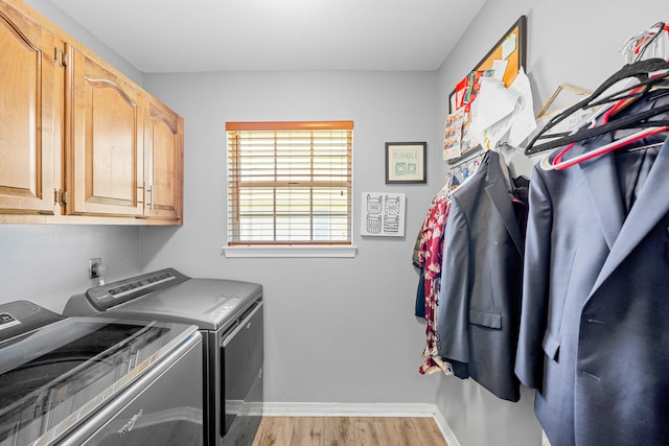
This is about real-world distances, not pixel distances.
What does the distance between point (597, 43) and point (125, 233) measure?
104 inches

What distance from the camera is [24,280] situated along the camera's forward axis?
1431 mm

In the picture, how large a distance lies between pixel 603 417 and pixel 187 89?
272 centimetres

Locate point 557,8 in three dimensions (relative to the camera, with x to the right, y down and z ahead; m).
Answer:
(0.80, -0.77, 1.08)

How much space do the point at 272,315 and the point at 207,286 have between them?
531mm

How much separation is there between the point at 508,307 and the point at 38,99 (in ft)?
6.12

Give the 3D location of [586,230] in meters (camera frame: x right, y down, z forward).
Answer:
(0.62, 0.02, 0.74)

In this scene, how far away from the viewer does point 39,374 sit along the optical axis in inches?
35.5

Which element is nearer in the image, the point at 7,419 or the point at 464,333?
the point at 7,419

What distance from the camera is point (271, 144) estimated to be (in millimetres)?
2283

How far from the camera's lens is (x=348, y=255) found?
225 centimetres

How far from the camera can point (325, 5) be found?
1.57 meters

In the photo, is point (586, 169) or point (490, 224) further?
point (490, 224)

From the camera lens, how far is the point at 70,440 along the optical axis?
0.71 m

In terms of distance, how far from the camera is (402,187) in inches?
88.6

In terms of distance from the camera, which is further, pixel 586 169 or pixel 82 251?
pixel 82 251

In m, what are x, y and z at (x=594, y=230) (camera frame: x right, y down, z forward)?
(0.62, 0.02, 0.72)

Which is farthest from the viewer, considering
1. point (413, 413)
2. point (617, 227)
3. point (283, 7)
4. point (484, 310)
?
point (413, 413)

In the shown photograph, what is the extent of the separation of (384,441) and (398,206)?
158 cm

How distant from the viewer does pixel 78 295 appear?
1575 millimetres

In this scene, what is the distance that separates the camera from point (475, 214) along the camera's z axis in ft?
4.05

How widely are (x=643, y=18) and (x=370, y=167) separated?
5.14 ft

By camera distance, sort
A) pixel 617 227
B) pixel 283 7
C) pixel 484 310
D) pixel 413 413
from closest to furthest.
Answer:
pixel 617 227, pixel 484 310, pixel 283 7, pixel 413 413
